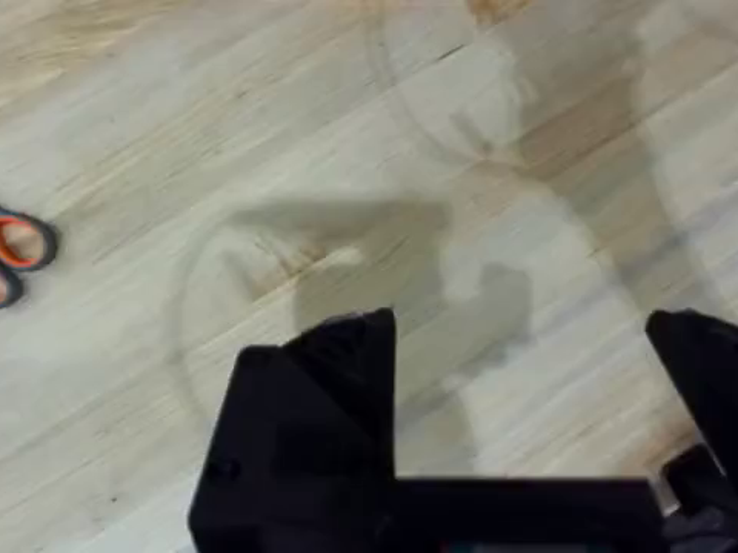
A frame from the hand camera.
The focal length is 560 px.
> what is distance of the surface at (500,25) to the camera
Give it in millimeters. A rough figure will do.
473 mm
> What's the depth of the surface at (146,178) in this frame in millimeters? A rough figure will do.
457 mm
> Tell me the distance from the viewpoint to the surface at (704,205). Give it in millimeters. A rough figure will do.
487 mm
